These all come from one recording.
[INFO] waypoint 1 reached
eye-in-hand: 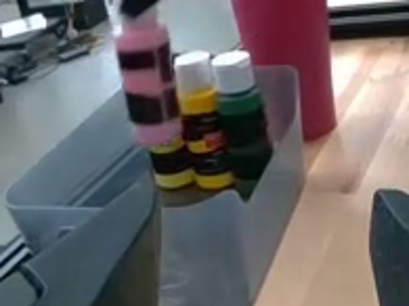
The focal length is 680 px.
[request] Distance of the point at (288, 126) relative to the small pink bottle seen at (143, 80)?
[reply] 126 mm.
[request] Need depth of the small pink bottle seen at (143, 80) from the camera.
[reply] 394 mm.
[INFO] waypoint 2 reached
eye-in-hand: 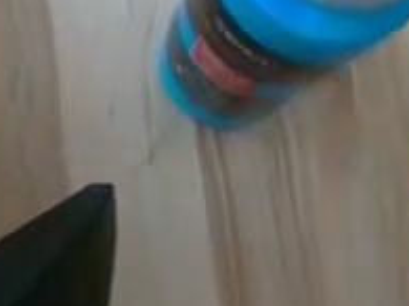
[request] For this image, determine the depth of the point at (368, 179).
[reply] 178 mm.
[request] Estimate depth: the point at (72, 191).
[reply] 164 mm.
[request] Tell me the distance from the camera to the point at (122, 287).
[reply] 163 mm.
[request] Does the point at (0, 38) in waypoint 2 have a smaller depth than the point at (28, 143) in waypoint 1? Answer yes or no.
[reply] Yes.
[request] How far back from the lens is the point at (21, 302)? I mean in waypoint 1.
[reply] 69 mm.
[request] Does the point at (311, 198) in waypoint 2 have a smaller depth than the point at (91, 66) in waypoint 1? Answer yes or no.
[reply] Yes.
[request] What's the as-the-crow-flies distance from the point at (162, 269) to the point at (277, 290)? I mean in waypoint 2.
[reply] 29 mm.
